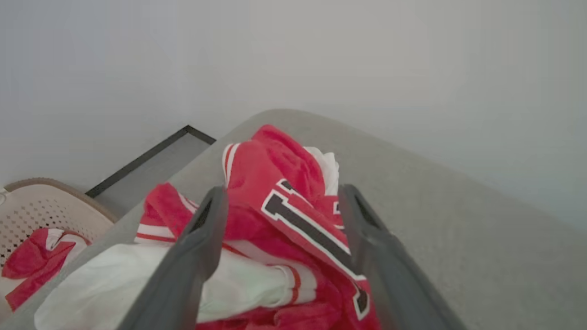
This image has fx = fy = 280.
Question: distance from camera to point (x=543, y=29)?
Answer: 30.7 cm or so.

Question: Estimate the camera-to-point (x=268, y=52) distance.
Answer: Somewhere near 49.0 cm.

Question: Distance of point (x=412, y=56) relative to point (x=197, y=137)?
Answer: ~61.6 cm

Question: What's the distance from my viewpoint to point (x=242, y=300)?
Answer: 13.7 cm, roughly.

